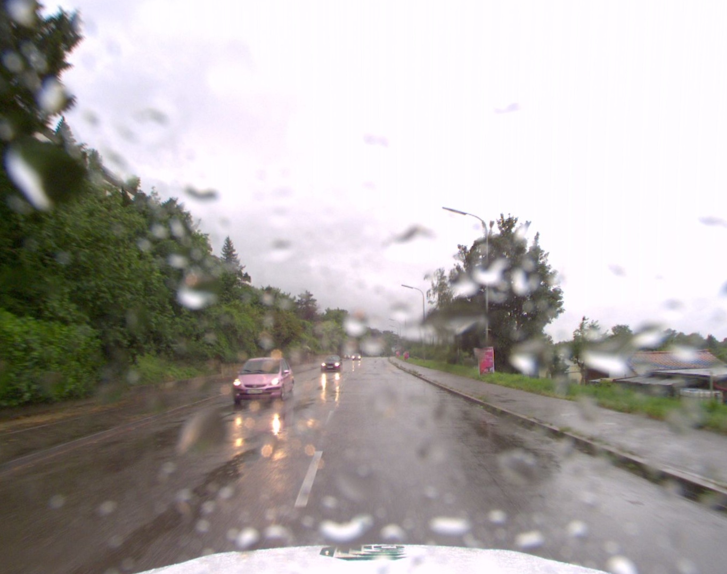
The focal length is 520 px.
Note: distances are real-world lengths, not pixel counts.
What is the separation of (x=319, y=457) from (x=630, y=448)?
181 inches

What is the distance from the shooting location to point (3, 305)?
1160 cm

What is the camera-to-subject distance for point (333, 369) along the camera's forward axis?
4487cm

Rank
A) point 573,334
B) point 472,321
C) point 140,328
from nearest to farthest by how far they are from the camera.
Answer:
1. point 140,328
2. point 573,334
3. point 472,321

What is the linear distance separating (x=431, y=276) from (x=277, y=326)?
1389 inches

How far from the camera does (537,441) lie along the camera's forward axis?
886cm

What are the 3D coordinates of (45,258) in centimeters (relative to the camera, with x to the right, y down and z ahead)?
(-933, -79, 1518)

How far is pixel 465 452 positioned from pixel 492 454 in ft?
1.37

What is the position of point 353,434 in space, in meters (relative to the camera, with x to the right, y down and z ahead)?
(-0.20, 2.80, 9.59)

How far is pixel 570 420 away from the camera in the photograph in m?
10.3

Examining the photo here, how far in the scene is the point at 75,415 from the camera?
13284 millimetres

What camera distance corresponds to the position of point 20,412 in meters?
12.7

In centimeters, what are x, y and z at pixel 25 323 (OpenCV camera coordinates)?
(-792, 86, 1196)

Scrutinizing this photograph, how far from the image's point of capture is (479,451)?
303 inches

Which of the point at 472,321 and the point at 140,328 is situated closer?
the point at 140,328

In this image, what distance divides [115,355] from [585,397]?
45.8ft

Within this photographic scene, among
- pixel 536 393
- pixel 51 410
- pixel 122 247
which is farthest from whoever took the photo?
pixel 122 247

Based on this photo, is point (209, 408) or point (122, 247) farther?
point (122, 247)

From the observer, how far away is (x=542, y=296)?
133 feet

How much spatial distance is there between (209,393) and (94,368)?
5354 mm

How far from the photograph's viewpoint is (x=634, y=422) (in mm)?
9889

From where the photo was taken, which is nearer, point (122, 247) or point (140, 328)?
point (140, 328)

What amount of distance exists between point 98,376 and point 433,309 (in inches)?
2571
